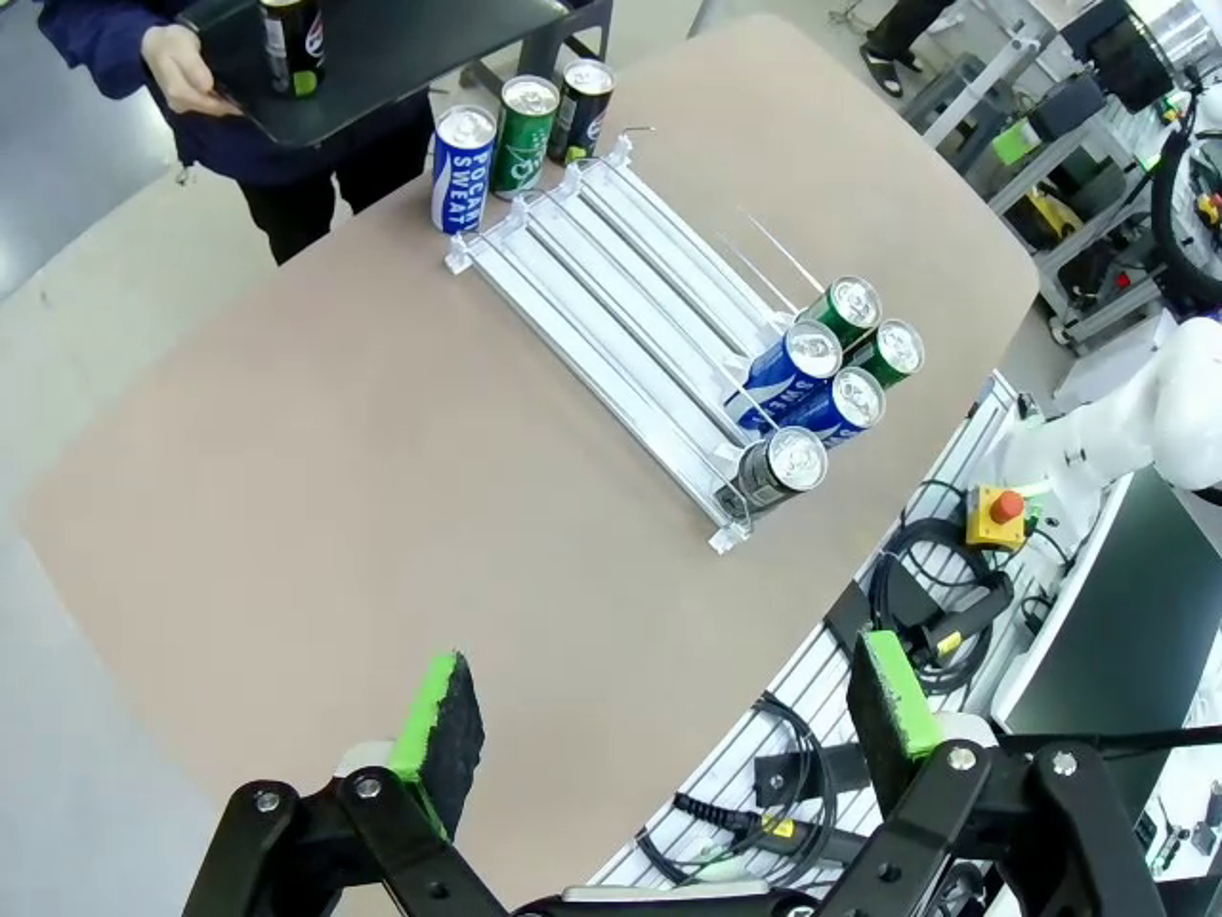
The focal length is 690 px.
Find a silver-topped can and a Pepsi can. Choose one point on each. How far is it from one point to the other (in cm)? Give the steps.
Silver-topped can: at (783, 467), depth ≈ 52.1 cm
Pepsi can: at (795, 367), depth ≈ 53.4 cm
Offset across the image ≈ 8.0 cm
Depth offset = 53.4 - 52.1 = 1.3 cm
Total distance = sqrt(offset across the image^2 + depth offset^2) = sqrt(8.0^2 + 1.3^2) = 8.1 cm
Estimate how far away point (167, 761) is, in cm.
114.7
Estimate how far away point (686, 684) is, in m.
0.58
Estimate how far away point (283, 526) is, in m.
0.53
